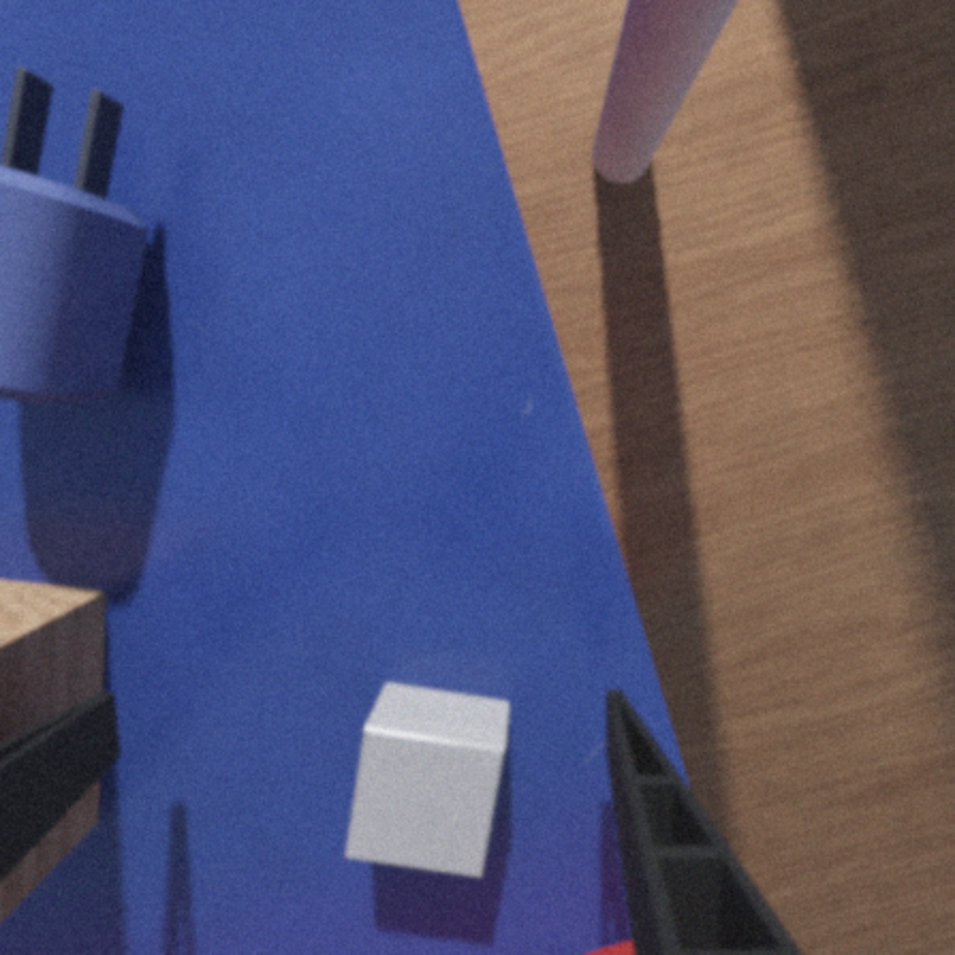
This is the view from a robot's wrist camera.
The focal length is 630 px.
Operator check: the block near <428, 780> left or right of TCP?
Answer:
right
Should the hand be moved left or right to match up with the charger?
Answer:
left
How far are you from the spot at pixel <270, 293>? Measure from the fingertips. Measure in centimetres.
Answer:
8.7
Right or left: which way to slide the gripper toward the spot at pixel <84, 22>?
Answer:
left
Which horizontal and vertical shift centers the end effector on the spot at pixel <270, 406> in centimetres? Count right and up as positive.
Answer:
(-2.3, 5.8)
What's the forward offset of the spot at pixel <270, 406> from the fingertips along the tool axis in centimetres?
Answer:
2.1
